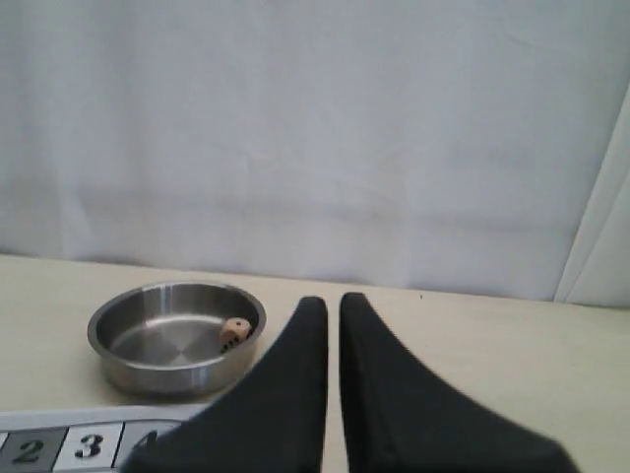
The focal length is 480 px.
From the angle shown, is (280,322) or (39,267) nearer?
(280,322)

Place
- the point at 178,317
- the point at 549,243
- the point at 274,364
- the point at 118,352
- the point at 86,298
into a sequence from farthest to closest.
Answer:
1. the point at 549,243
2. the point at 86,298
3. the point at 178,317
4. the point at 118,352
5. the point at 274,364

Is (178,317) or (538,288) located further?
(538,288)

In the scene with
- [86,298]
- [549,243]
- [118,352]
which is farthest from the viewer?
[549,243]

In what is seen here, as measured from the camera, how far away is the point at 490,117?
64.5cm

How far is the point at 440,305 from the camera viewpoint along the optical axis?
2.265 feet

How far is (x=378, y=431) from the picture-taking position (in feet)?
0.197

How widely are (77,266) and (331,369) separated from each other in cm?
43.1

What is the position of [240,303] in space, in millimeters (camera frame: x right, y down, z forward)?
(-88, 102, 582)

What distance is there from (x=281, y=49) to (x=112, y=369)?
0.422 metres

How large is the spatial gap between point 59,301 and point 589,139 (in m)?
0.719

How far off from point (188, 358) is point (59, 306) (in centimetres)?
20.6

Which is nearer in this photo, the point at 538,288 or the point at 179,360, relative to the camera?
the point at 179,360

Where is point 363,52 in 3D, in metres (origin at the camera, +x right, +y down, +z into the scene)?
(0.064, -0.211, 0.625)

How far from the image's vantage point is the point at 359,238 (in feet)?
2.351

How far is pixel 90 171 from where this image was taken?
700 mm

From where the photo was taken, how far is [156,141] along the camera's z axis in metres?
0.679

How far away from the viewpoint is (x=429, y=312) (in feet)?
2.183

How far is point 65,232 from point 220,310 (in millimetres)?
307

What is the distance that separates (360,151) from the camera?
67.0 centimetres

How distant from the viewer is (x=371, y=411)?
0.218 ft

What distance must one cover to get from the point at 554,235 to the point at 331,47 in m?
0.408

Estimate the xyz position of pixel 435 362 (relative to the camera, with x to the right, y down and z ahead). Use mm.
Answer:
(139, 165, 556)
